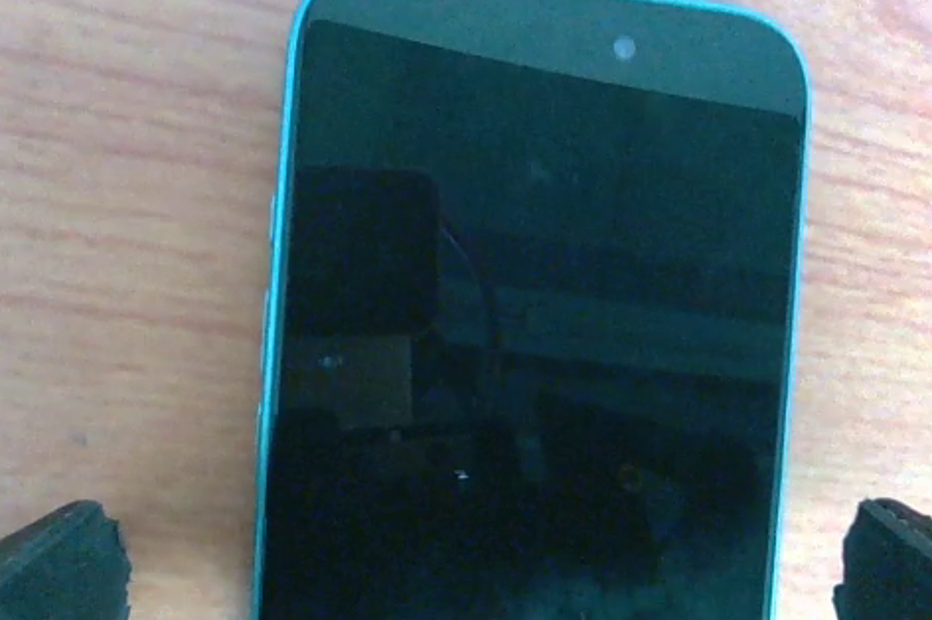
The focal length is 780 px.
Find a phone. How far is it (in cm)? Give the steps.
Position in the image: (526, 364)
Endpoints: (265, 343), (791, 379)
Apparent size = sqrt((791 - 265)^2 + (379 - 343)^2) = 527 px
Real size: about 7.3 cm
Depth = focal length * real size / apparent size = 780 * 7.3 / 527 = 10.8 cm
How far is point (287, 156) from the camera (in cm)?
9.6
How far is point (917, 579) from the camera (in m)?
0.077
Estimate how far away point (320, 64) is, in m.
0.096
